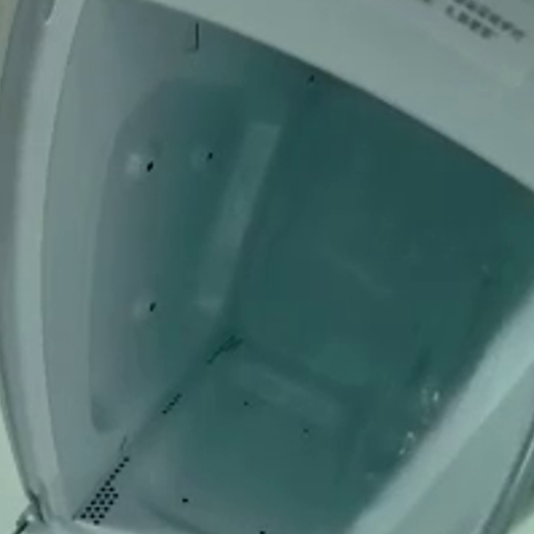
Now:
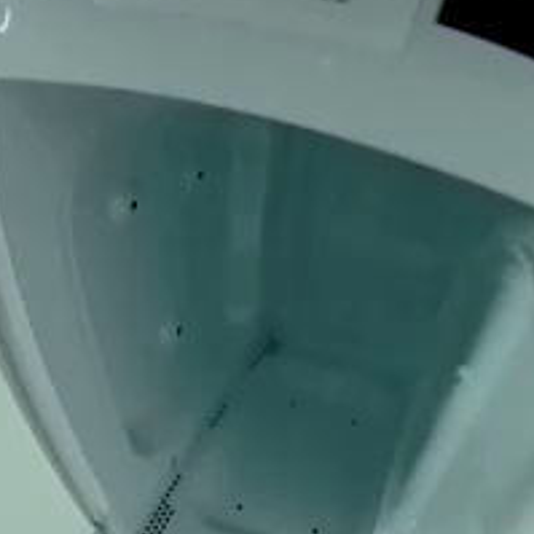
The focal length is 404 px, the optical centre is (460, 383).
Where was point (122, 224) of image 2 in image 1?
[135, 182]
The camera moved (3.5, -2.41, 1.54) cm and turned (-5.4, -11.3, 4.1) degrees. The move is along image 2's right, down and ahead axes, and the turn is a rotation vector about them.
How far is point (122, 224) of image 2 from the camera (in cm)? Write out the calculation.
Match in image 1: (135, 182)
Lens distortion: too large to triangulate
Depth by eye ≈ 15.8 cm
